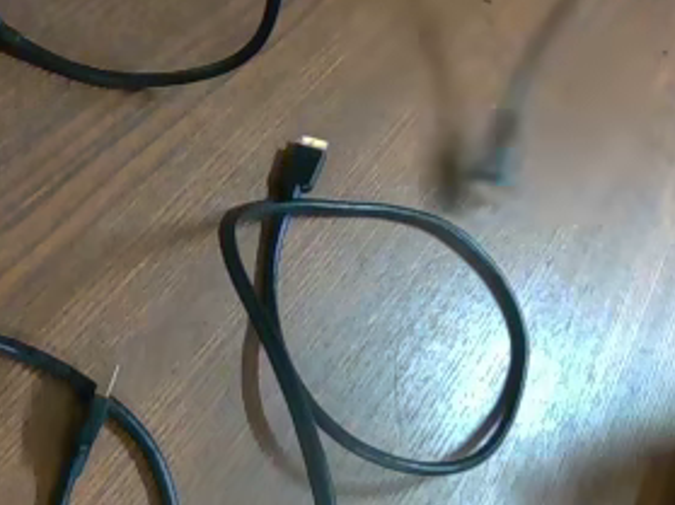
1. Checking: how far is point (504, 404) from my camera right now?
364 millimetres
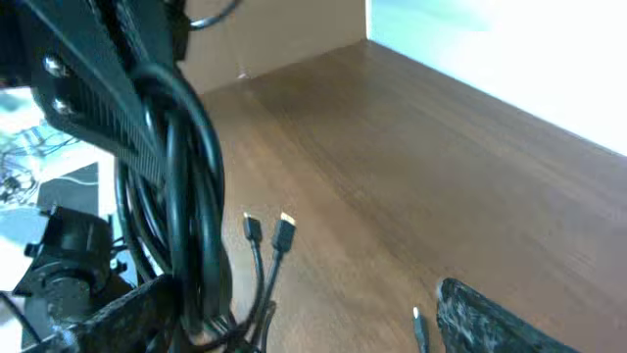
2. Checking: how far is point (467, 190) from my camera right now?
494 millimetres
